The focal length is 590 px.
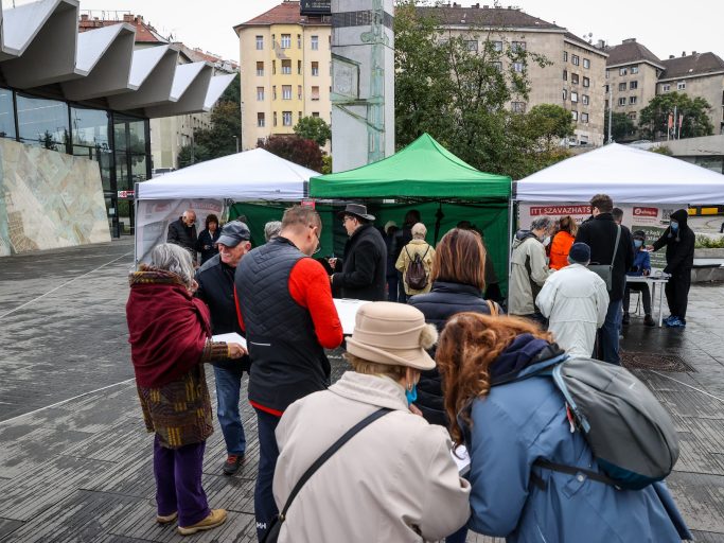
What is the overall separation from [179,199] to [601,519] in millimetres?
10506

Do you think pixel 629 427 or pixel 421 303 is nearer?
pixel 629 427

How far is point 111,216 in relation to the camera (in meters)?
31.6

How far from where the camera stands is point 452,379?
77.3 inches

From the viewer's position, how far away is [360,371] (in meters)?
1.87

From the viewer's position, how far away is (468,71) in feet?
67.6

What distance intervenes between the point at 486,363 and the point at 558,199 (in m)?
6.02

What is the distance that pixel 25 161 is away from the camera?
2330 centimetres

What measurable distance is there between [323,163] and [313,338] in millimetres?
55752

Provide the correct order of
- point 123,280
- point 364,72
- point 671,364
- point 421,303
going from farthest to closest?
point 123,280 > point 364,72 > point 671,364 > point 421,303

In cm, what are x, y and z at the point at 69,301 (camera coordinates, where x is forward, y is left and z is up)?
(1203, 587, -61)

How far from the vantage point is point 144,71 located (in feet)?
98.3

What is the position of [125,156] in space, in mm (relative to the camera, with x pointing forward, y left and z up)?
(32883, 12993, 6325)

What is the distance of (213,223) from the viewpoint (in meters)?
10.8

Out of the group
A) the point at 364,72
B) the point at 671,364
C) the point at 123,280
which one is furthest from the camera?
the point at 123,280

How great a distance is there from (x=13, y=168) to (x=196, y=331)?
23.2 metres

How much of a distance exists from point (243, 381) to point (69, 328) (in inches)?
179

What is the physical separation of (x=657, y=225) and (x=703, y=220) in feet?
142

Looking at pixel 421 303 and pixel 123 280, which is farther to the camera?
pixel 123 280

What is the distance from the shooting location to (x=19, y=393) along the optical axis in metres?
6.39

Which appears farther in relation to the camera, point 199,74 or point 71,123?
point 199,74

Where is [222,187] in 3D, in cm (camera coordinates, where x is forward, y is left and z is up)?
(901, 211, 127)

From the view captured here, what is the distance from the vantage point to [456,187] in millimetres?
7520
